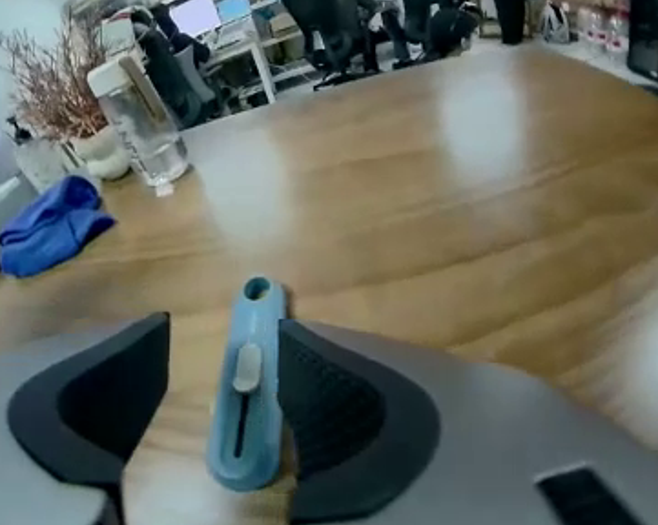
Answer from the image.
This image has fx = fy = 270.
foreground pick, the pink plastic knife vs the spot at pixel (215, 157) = no pink plastic knife in view
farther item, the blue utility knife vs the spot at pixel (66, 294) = spot at pixel (66, 294)
